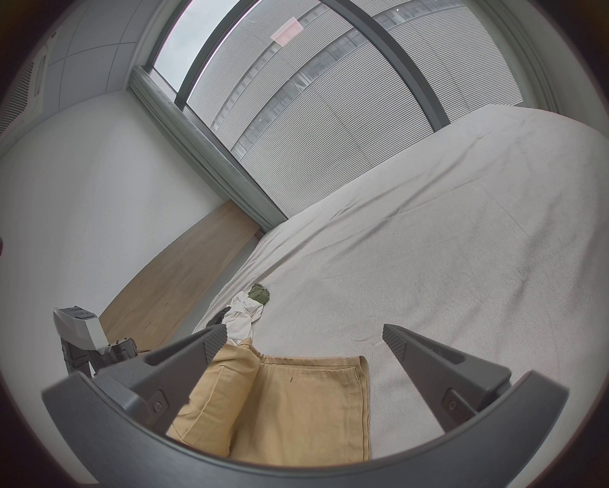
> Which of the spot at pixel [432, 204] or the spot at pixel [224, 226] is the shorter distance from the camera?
the spot at pixel [432, 204]
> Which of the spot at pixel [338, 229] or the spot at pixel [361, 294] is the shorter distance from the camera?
the spot at pixel [361, 294]
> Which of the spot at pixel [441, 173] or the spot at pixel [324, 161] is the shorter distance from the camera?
the spot at pixel [441, 173]
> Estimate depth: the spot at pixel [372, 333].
22.0 cm
